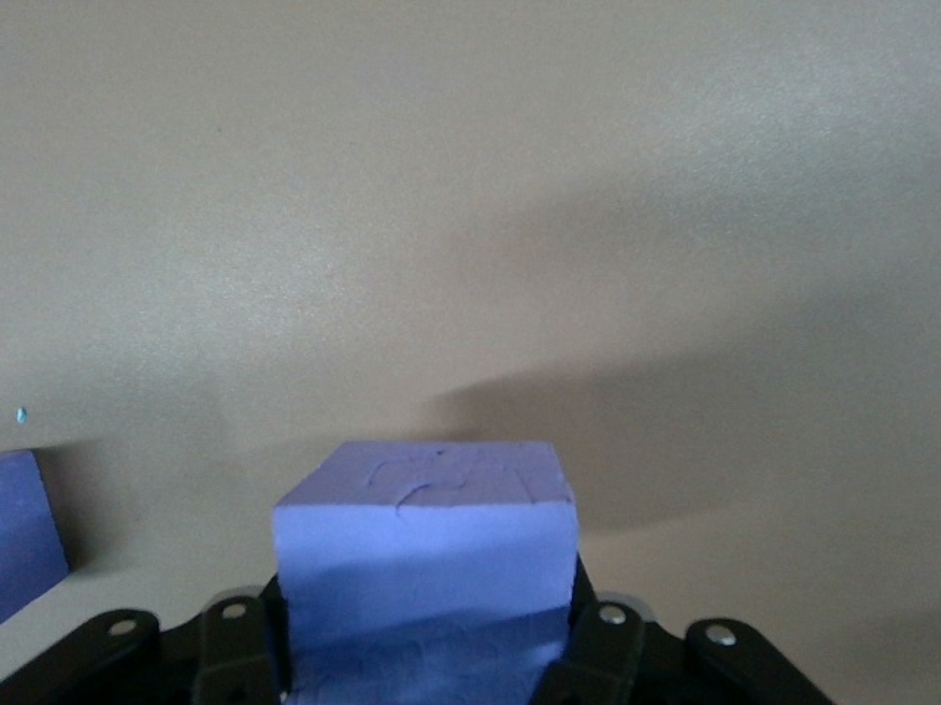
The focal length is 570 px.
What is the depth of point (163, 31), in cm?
20.3
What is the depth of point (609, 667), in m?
0.091
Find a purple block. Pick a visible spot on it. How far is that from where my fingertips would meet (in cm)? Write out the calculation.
Where the fingertips would meet: at (439, 574), depth ≈ 16.4 cm
Purple block: at (427, 554), depth ≈ 11.0 cm
Forward = object depth - fingertip depth = 11.0 - 16.4 = -5.4 cm
Right of the fingertips ≈ 0.1 cm
Down from the fingertips ≈ -2.4 cm
Total distance = √(forward² + right² + down²) = √((-5.4)² + 0.1² + (-2.4)²) = 5.9 cm
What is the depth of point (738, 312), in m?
0.213
